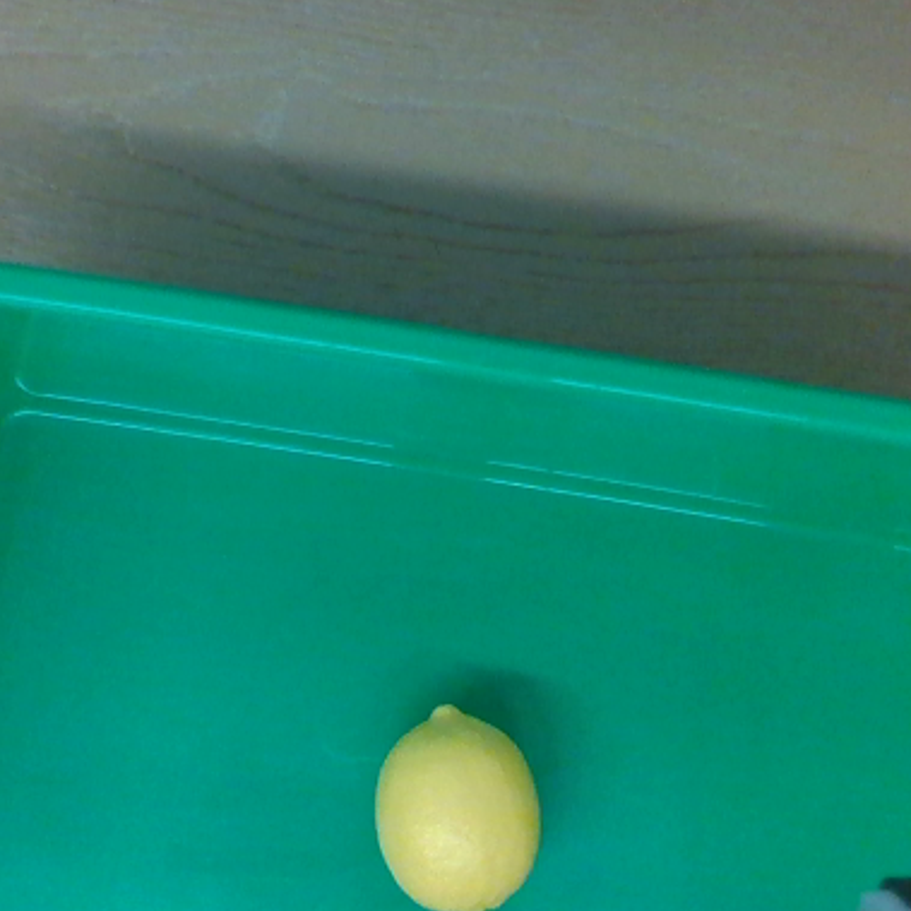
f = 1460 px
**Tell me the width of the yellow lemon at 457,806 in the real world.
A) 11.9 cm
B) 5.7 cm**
B

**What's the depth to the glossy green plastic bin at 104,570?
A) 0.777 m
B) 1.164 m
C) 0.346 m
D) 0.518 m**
D

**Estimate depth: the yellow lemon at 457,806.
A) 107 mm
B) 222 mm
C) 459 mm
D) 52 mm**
C

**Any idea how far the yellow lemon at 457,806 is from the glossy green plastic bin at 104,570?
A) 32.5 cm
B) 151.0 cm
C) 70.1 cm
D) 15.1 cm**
D

